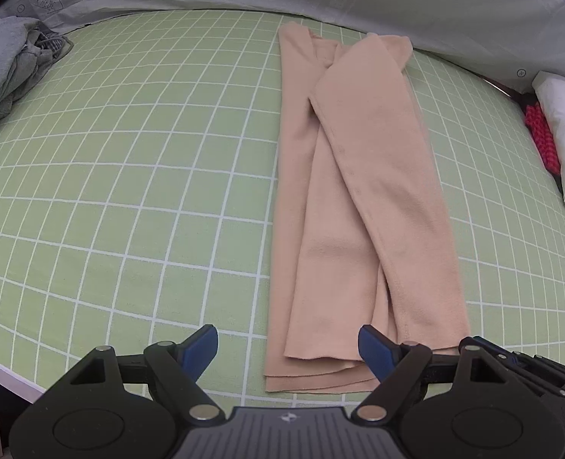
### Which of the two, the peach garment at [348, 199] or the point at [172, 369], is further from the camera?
peach garment at [348, 199]

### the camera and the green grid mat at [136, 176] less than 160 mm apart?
No

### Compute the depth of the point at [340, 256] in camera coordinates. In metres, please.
0.232

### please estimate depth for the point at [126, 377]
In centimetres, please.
7.8

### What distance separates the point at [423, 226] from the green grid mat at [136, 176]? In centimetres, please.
28.9

